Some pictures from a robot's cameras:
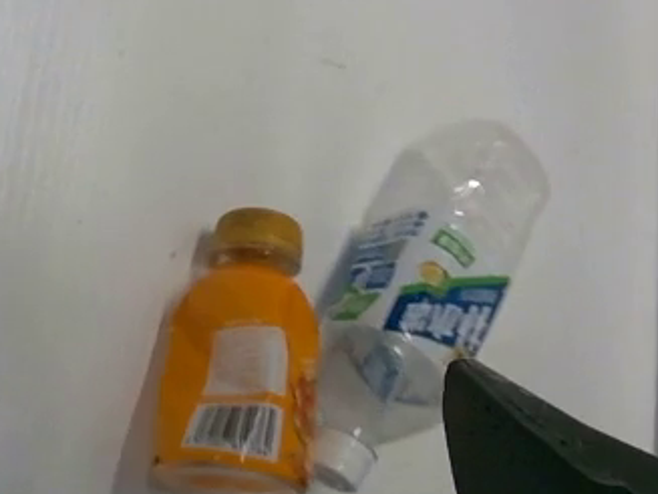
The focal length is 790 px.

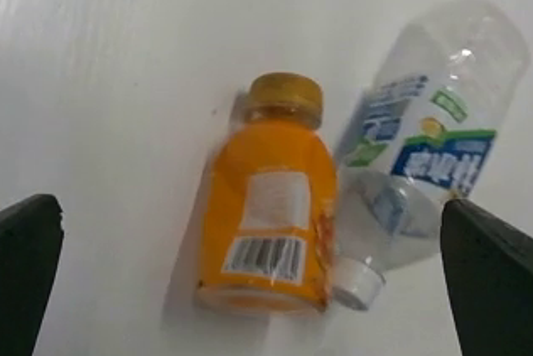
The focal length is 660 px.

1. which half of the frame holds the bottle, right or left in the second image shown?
Right.
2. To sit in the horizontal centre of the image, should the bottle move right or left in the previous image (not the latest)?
Left.
